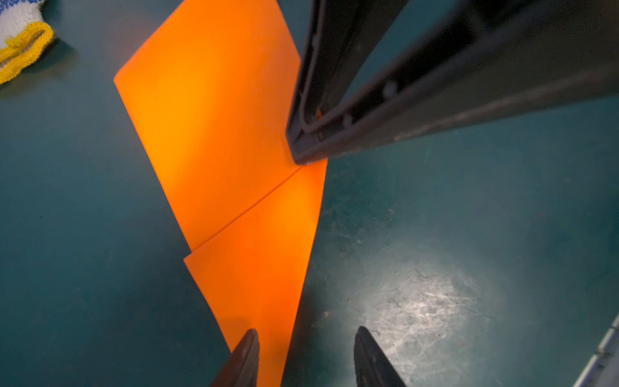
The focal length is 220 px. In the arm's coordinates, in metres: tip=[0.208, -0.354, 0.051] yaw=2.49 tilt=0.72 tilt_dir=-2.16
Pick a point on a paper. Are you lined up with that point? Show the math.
Paper: pixel (217, 134)
Where the gripper would land, going straight down: (307, 312)
Error right in the picture ~ -0.060 m
Error up in the picture ~ 0.107 m
Picture right, in the arm's axes = (cos(yaw), sin(yaw)) = (cos(2.49), sin(2.49)) = (-0.795, 0.606)
Picture up, in the arm's axes = (-sin(yaw), cos(yaw)) = (-0.606, -0.795)
Move = error right * picture right + error up * picture up = -0.060 * (-0.795, 0.606) + 0.107 * (-0.606, -0.795) = (-0.017, -0.121) m
Goal = tip + move = (0.208, -0.354) + (-0.017, -0.121) = (0.191, -0.475) m
Length of the move = sqrt((-0.017)**2 + (-0.121)**2) = 0.122 m
Lined up (within 0.02 m)? 0.122 >= 0.02, so no
